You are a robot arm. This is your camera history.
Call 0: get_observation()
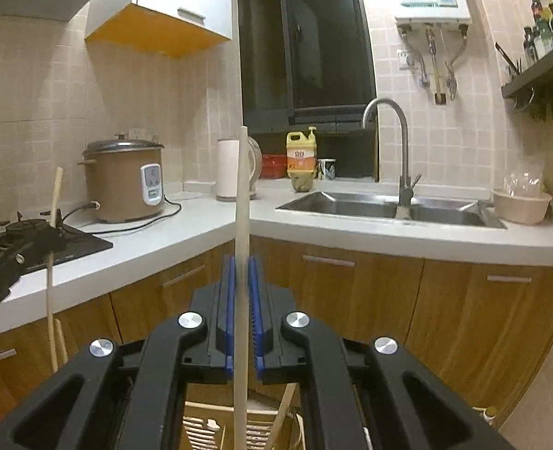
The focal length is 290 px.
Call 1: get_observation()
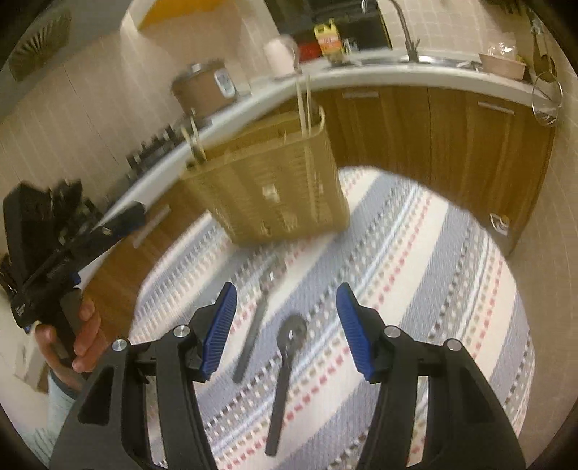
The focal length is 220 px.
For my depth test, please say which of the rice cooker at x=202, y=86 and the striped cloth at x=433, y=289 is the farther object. the rice cooker
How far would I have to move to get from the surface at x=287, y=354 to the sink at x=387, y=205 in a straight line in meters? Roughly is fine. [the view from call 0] 1.03 meters
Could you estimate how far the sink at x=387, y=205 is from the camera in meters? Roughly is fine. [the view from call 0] 1.01 meters
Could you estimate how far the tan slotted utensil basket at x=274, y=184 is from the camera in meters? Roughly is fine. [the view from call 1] 0.25 meters
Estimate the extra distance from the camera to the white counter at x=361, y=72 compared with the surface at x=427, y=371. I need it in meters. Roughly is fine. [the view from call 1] 0.52 meters
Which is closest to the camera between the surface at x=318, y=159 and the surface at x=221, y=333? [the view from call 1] the surface at x=221, y=333
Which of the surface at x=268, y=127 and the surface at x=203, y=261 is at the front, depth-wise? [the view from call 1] the surface at x=268, y=127
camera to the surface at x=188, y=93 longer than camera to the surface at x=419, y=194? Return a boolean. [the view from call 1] true
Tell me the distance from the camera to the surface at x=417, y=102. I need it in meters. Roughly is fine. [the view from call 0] 1.02 meters
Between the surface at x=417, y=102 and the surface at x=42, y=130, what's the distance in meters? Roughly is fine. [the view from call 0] 1.47 meters
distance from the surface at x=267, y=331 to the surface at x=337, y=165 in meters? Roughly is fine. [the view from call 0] 1.31 meters
